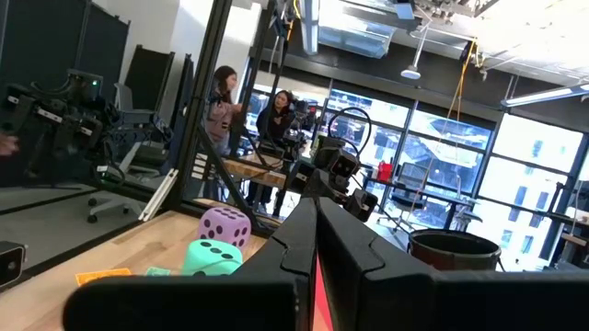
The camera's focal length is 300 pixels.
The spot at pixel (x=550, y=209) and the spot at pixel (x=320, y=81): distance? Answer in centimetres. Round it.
Approximately 385 cm.
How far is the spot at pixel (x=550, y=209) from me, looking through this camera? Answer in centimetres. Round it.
Approximately 430 cm.
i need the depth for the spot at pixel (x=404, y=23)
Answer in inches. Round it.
Approximately 137 in.
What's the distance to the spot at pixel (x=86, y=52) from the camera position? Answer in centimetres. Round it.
Approximately 282 cm.
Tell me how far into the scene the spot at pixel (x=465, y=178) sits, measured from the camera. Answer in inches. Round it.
Approximately 178 in.
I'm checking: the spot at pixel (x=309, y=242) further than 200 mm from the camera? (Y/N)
N.
